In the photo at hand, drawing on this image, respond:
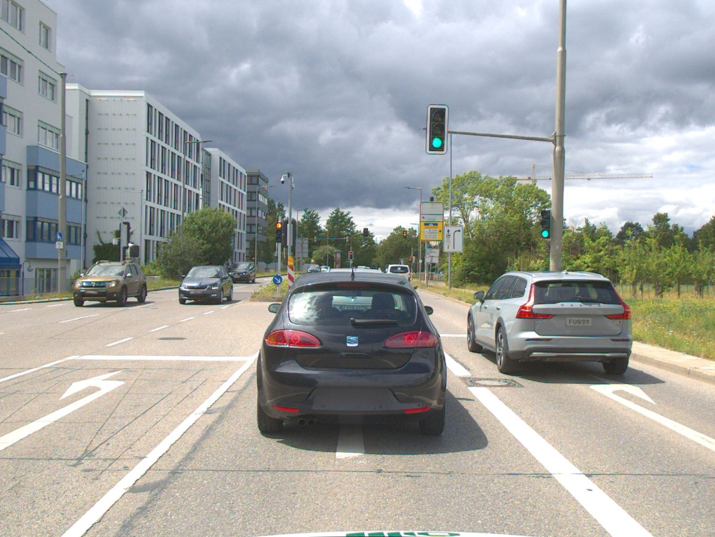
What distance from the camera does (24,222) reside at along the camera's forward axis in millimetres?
54020

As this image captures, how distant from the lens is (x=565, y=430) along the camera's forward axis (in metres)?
6.85

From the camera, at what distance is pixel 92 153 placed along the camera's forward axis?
3054 inches

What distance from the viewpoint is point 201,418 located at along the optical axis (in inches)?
286

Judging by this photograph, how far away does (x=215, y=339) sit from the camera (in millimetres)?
14948

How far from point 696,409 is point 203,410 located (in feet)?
17.6

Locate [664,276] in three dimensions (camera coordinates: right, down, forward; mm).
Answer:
(24706, 587, 57776)

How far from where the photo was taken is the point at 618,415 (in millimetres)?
7603

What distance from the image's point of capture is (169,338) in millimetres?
15137

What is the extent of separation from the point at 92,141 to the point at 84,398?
75.2 meters

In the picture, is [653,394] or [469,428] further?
[653,394]

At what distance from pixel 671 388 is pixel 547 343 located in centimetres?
164

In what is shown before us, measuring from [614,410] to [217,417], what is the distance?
426 centimetres

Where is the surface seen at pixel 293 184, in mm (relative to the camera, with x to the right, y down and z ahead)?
(-3438, -4308, 38821)

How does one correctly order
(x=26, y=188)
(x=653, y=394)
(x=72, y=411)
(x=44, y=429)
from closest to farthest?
1. (x=44, y=429)
2. (x=72, y=411)
3. (x=653, y=394)
4. (x=26, y=188)

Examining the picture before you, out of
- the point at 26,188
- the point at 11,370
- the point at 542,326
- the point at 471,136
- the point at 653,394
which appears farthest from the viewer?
the point at 26,188

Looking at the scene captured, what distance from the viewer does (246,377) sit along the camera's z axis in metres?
10.1

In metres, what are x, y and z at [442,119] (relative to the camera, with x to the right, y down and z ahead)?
(2.55, -4.25, 21.53)

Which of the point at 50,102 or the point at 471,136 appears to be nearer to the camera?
the point at 471,136

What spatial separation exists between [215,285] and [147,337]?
1347 centimetres

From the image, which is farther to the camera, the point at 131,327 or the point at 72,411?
the point at 131,327

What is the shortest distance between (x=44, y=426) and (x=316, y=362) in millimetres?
2757

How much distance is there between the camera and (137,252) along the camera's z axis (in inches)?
2806
